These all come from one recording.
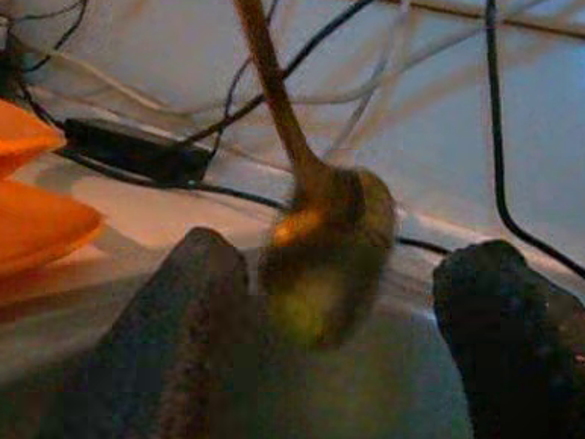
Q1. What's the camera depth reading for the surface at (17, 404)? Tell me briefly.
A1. 23.7 cm.

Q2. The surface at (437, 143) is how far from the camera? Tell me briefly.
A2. Its depth is about 48.5 cm.

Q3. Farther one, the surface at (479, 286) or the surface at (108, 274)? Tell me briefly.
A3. That would be the surface at (108, 274).

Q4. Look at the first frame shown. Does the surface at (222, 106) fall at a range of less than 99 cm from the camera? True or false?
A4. True.

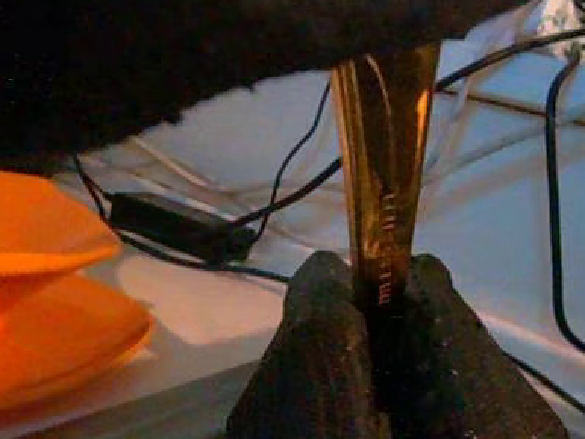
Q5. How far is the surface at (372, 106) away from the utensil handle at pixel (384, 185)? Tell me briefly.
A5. About 1.1 cm.

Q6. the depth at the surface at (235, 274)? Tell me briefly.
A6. 55.0 cm or so.

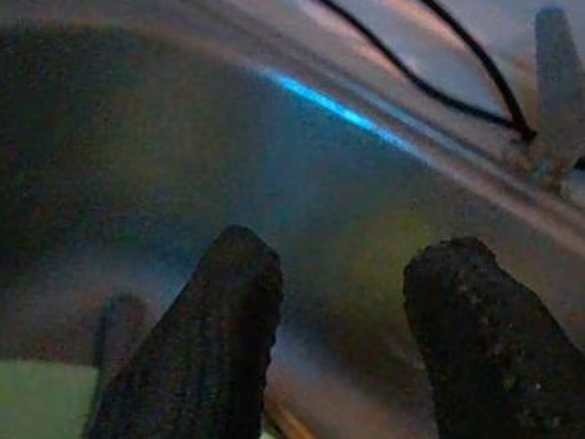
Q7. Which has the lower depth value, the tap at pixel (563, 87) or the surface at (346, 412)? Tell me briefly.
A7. The tap at pixel (563, 87) is nearer.

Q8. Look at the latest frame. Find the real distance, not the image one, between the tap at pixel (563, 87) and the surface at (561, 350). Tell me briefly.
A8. Looks like 25.3 cm.

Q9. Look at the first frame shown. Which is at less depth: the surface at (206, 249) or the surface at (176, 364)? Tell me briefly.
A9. Looks like the surface at (176, 364).

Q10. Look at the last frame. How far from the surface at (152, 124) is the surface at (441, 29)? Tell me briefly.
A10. Just about 18.5 cm.

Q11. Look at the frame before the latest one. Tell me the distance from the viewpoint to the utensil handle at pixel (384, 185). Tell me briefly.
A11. 7.7 cm, roughly.

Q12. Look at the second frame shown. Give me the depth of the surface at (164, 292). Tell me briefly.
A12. I'd say 46.0 cm.

